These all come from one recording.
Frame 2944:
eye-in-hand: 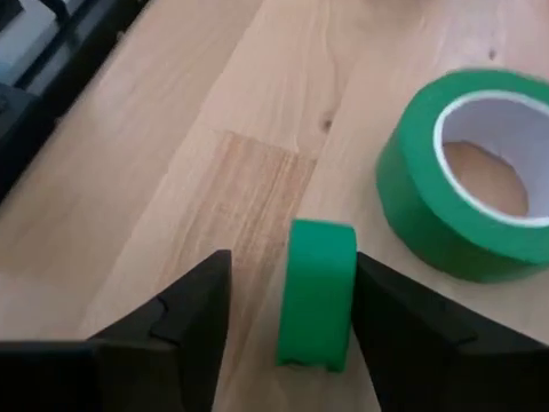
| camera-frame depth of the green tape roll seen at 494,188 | 126 millimetres. |
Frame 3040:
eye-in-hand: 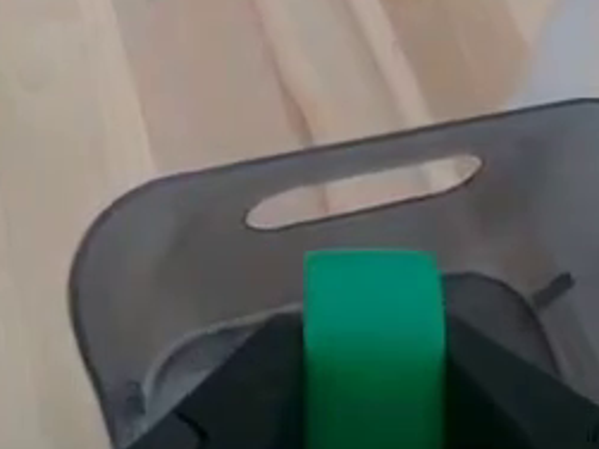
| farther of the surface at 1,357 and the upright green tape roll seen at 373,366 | The surface at 1,357. |
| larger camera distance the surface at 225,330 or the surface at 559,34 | The surface at 559,34. |
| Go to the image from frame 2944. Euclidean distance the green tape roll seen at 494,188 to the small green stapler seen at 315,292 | 76 millimetres. |
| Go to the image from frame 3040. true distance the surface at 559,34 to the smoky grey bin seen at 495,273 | 86 millimetres. |
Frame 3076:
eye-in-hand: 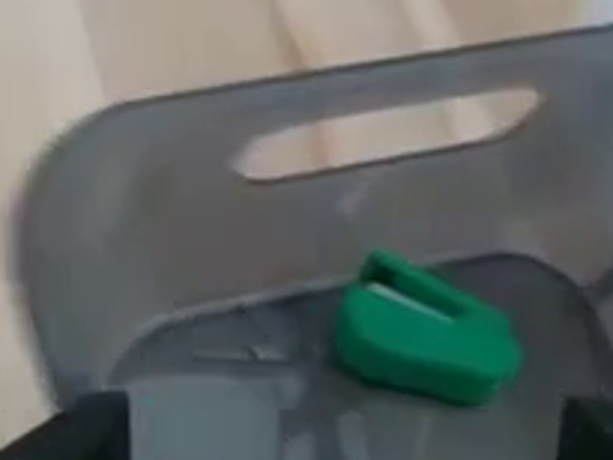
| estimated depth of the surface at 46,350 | 140 millimetres. |
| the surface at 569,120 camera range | 188 millimetres. |
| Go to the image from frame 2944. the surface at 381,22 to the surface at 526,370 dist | 149 millimetres. |
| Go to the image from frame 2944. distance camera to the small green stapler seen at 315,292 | 95 millimetres. |
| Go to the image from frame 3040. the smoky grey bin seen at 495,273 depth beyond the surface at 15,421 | 31 millimetres. |
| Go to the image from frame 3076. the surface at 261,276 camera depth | 212 millimetres. |
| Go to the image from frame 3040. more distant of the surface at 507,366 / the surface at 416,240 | The surface at 416,240. |
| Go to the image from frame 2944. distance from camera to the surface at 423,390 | 67 millimetres. |
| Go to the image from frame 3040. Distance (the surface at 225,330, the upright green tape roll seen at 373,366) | 134 millimetres. |
